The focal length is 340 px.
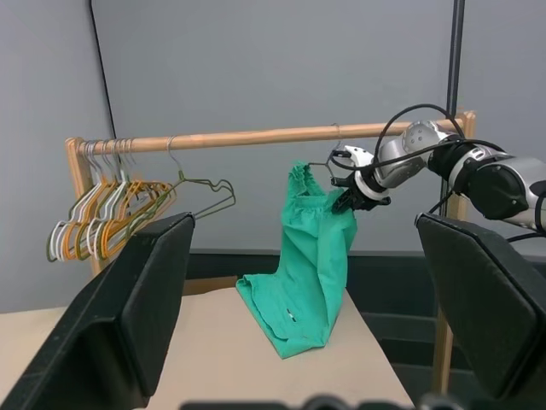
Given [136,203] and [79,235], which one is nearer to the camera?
[79,235]

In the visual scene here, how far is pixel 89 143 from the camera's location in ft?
2.12

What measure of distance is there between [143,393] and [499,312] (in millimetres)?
77

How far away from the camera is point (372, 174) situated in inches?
20.18

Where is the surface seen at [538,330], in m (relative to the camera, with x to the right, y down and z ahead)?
(0.049, 0.023, 0.061)

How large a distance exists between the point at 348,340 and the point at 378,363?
6.1 centimetres

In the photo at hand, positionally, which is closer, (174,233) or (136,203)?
(174,233)

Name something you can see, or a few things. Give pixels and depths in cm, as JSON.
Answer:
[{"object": "wooden rail", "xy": [256, 137], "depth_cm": 64.8}, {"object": "teal-green shorts", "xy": [312, 256], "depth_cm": 60.3}]

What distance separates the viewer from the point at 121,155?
662 mm

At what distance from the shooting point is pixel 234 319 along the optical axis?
602 mm

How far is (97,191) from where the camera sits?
0.65m

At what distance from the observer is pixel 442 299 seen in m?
0.09

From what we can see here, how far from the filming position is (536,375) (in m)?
0.06

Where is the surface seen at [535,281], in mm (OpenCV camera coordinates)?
(52, 15, 64)

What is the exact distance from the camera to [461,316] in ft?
0.27

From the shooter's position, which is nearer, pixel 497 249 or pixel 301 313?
pixel 497 249

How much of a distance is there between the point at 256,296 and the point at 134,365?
1.978 ft
